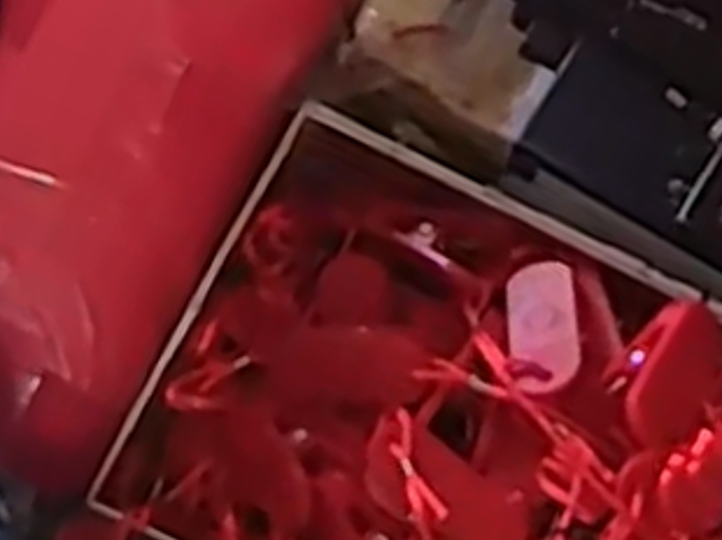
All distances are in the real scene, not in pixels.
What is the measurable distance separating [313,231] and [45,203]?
8.1cm

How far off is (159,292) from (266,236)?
0.037 m

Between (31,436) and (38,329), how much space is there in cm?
3.2

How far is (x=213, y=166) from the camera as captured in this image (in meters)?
0.468

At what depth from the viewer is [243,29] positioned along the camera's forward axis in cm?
47.5

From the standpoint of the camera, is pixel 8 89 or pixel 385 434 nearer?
pixel 385 434

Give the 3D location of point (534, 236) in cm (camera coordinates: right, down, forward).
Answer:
(5.1, -1.0, 45.4)

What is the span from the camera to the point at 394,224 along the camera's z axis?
47.2 cm

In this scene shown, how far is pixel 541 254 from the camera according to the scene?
0.452 m

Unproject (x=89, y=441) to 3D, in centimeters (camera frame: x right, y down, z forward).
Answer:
(-8.1, 5.1, 45.5)

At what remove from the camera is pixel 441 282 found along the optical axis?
0.464 m

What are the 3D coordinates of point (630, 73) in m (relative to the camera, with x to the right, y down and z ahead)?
(0.079, -0.058, 0.461)

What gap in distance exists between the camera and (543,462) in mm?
421

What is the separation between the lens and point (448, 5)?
519 millimetres

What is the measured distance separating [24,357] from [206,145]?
0.084 meters

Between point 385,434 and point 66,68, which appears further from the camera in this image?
point 66,68

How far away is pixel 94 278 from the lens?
1.503 ft

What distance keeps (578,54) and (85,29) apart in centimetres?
14.8

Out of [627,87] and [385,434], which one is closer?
[385,434]

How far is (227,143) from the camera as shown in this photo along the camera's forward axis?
18.45 inches
